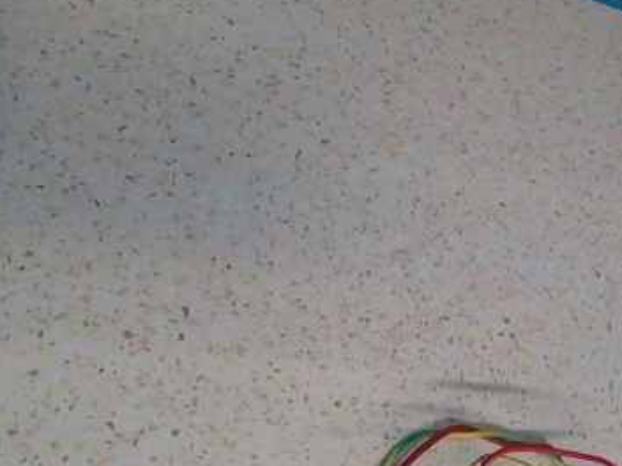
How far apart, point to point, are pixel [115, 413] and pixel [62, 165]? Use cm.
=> ~11.1 cm
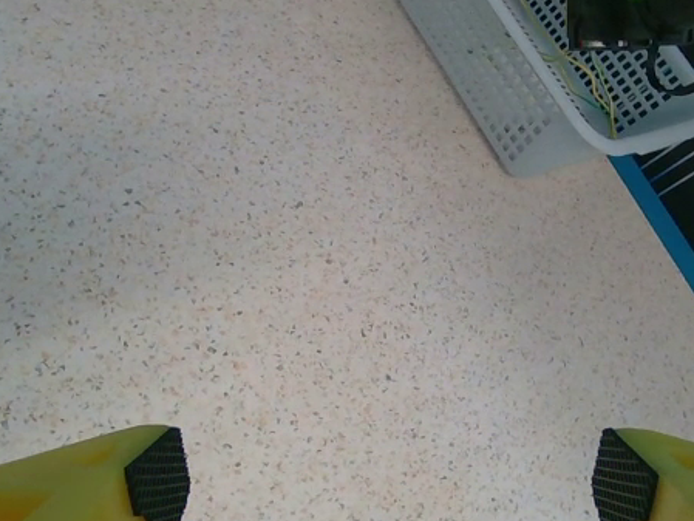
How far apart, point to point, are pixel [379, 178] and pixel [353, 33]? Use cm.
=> ~15.4 cm
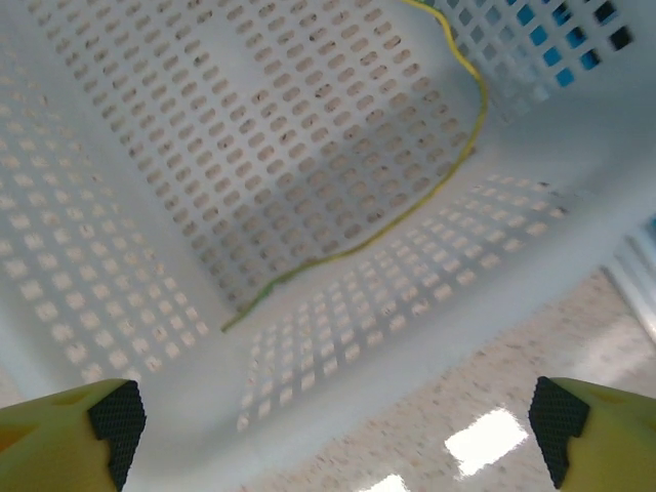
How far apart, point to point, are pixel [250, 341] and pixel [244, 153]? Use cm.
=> ~10.8 cm
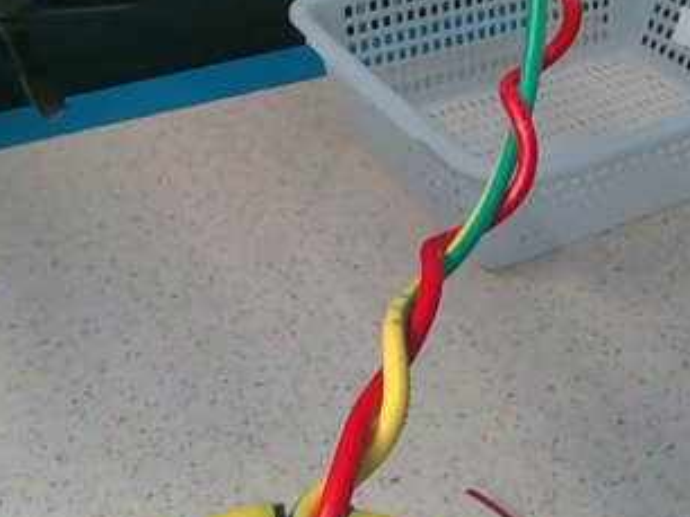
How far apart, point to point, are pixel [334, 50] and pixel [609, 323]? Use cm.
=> ~24.0 cm
